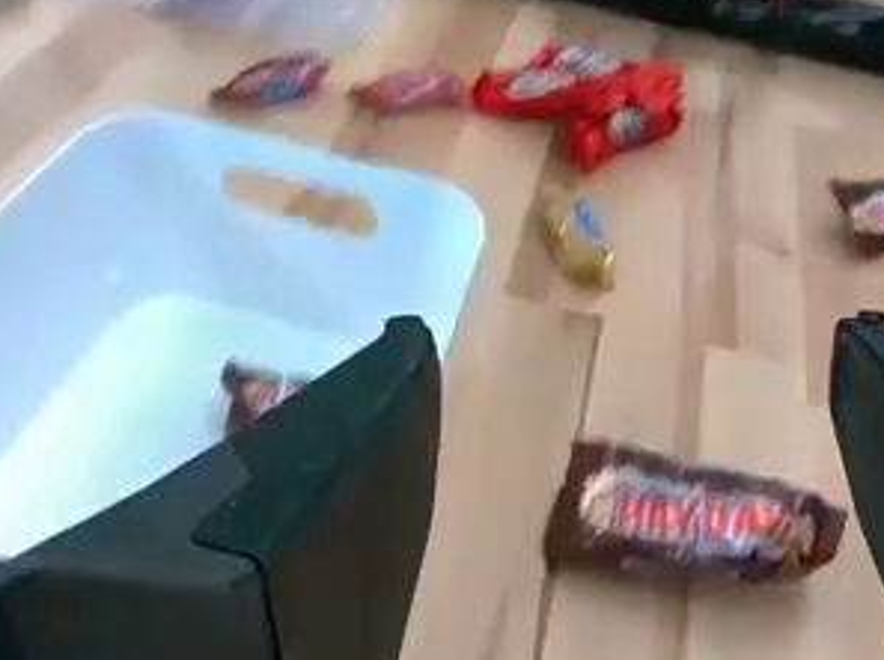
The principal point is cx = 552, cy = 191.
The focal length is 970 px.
Give the position of the dark brown candy bar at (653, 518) in the camera frame (x right, y down, z forward), in cm. [3.2, 10.3, 30.2]
